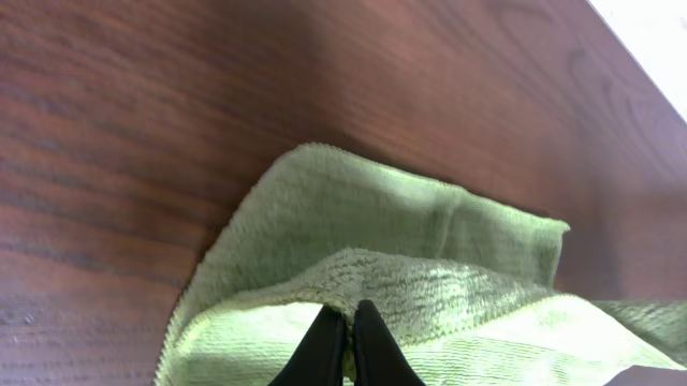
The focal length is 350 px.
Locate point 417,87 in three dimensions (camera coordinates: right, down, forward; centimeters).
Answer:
(4.5, -6.8, 22.4)

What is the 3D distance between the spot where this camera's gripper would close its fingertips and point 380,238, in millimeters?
105

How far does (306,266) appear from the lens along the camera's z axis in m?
0.170

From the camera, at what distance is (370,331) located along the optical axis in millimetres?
73

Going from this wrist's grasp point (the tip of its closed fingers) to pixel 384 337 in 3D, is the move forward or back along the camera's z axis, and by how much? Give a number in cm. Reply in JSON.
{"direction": "back", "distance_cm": 2.5}

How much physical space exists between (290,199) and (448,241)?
11.9 centimetres

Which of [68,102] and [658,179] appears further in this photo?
[658,179]

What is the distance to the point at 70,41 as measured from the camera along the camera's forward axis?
0.405ft

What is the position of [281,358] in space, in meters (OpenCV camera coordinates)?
(-0.029, 0.073, 0.154)

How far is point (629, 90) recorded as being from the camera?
17.95 inches

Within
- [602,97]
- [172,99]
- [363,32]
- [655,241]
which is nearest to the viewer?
[172,99]

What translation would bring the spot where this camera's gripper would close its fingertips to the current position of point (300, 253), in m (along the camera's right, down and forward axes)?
(-0.021, -0.005, 0.074)

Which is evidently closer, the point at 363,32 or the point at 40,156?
the point at 40,156

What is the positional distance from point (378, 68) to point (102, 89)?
13.9cm

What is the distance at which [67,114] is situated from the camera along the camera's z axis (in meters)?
0.122

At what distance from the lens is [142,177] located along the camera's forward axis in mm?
135

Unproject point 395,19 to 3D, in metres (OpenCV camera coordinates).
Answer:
(0.030, -0.108, 0.215)

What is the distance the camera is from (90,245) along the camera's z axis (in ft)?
0.410

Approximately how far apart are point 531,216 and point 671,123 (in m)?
0.473

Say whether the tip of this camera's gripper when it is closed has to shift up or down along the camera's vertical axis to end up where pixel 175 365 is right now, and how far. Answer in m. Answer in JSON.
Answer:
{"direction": "down", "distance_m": 0.034}

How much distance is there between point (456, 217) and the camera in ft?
0.784

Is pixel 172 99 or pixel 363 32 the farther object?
pixel 363 32

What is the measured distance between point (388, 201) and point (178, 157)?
111 millimetres

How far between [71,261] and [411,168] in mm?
173

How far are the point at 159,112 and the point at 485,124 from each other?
22.2cm

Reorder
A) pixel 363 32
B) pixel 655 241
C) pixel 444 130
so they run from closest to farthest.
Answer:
pixel 363 32, pixel 444 130, pixel 655 241

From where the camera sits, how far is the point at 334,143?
18.6 centimetres
